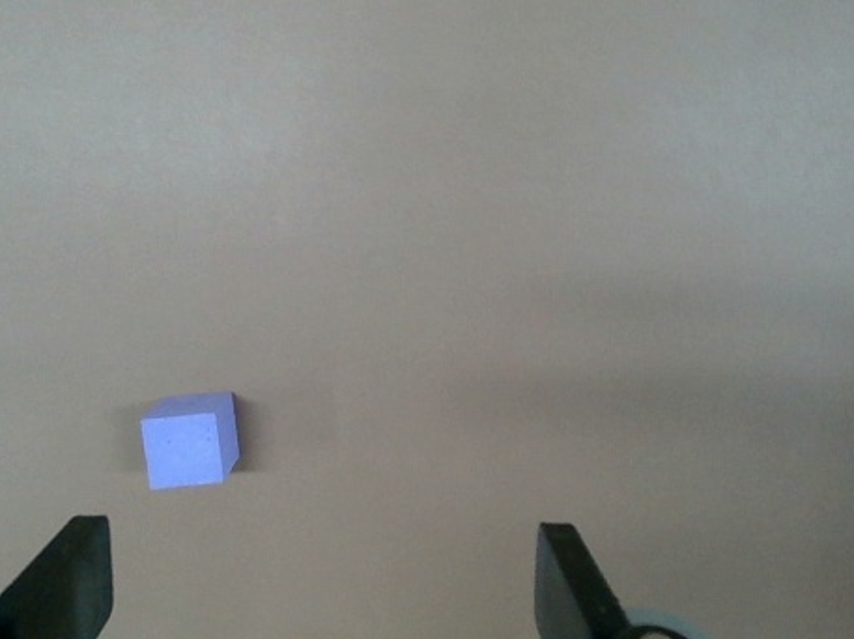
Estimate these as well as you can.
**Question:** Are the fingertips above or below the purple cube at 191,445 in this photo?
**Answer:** below

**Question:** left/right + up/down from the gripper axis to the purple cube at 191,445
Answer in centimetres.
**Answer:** left by 13.1 cm; down by 9.9 cm

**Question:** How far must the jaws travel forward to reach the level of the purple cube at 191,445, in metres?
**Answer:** 0.399 m

